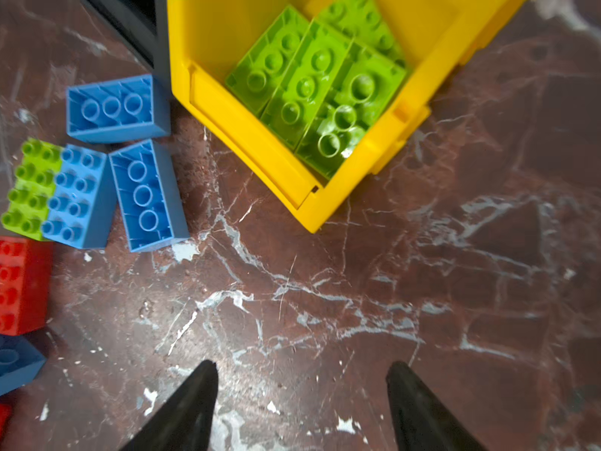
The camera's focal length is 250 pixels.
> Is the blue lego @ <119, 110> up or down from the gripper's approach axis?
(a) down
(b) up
b
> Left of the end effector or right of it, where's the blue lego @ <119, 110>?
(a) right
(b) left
b
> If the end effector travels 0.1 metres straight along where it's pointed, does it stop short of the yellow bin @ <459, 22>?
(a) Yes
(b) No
b
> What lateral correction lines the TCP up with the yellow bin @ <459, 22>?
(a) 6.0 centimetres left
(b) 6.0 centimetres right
b
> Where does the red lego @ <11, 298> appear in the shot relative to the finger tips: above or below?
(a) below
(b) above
b
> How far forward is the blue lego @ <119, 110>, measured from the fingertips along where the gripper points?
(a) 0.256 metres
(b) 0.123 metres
b
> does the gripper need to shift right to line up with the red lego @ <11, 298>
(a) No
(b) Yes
a
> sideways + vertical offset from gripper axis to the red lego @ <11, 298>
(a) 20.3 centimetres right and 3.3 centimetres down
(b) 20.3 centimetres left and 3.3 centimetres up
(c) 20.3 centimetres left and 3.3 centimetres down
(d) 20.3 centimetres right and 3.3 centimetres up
c
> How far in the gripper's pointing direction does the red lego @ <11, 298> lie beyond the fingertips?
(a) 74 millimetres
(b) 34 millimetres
a
